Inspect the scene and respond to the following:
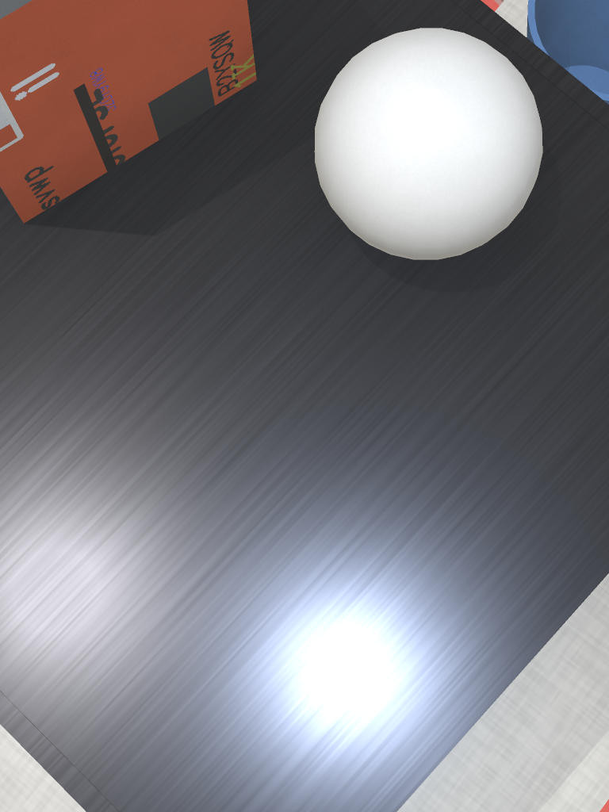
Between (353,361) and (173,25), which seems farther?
(353,361)

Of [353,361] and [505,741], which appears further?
[505,741]

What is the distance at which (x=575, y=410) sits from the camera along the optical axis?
409 millimetres

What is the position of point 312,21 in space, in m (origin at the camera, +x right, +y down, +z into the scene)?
(0.003, -0.126, 0.440)

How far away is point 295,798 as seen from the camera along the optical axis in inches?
15.18

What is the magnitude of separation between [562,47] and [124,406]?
35.6 centimetres

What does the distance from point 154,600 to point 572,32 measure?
39.0 centimetres

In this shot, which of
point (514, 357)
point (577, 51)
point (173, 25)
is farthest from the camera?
point (577, 51)

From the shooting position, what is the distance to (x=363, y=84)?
1.214ft

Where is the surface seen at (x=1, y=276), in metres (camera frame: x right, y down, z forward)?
(-0.095, -0.041, 0.423)

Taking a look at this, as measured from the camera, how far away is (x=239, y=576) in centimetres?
40.0

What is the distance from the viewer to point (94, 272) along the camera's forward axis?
42.2 centimetres

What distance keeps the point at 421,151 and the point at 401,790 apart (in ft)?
0.594

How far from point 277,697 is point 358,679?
0.94 inches

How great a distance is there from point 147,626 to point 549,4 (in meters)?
0.367

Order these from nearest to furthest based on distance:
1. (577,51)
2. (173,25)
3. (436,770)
(173,25) < (436,770) < (577,51)

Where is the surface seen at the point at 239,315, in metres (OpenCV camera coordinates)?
(-0.020, -0.028, 0.418)

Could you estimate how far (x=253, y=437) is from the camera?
0.410 meters

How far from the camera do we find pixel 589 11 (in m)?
0.639

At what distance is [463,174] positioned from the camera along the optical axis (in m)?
0.364

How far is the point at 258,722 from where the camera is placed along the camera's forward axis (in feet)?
1.281

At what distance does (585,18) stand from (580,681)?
31.4cm
